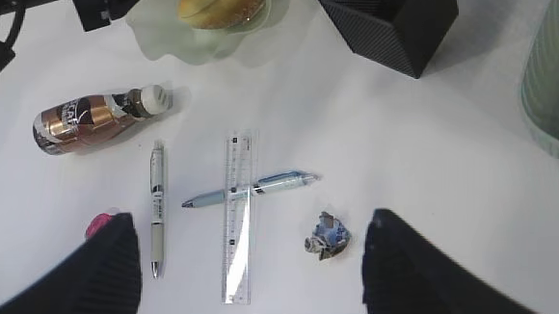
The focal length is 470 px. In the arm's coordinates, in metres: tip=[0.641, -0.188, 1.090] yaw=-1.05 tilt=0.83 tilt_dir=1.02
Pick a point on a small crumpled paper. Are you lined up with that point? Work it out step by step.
Small crumpled paper: pixel (330, 233)
Going straight down, the gripper lands at: (418, 246)
Error right in the image ≈ -0.071 m
Error up in the image ≈ 0.012 m
Image right, in the arm's axes = (cos(yaw), sin(yaw)) = (cos(-1.05), sin(-1.05)) = (0.498, -0.867)
Image up, in the arm's axes = (-sin(yaw), cos(yaw)) = (0.867, 0.498)
Move = error right × image right + error up × image up = -0.071 × (0.498, -0.867) + 0.012 × (0.867, 0.498) = (-0.025, 0.068) m
New position = tip + move = (0.641, -0.188) + (-0.025, 0.068) = (0.616, -0.120) m
Distance to move = √((-0.025)² + 0.068²) = 0.072 m
Lined up (within 0.02 m)? 0.072 ≥ 0.02, so no
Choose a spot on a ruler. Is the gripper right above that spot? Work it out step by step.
Ruler: pixel (239, 219)
Going straight down, the gripper lands at: (418, 246)
Error right in the image ≈ -0.165 m
Error up in the image ≈ 0.029 m
Image right, in the arm's axes = (cos(yaw), sin(yaw)) = (cos(-1.05), sin(-1.05)) = (0.498, -0.867)
Image up, in the arm's axes = (-sin(yaw), cos(yaw)) = (0.867, 0.498)
Move = error right × image right + error up × image up = -0.165 × (0.498, -0.867) + 0.029 × (0.867, 0.498) = (-0.057, 0.157) m
New position = tip + move = (0.641, -0.188) + (-0.057, 0.157) = (0.584, -0.031) m
Distance to move = √((-0.057)² + 0.157²) = 0.167 m
Lined up (within 0.02 m)? 0.167 ≥ 0.02, so no
